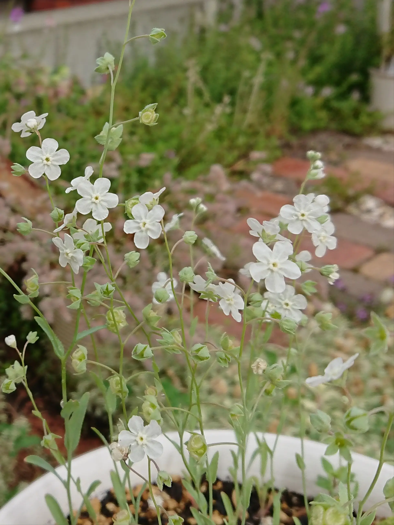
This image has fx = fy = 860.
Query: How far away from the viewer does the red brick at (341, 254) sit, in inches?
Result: 81.1
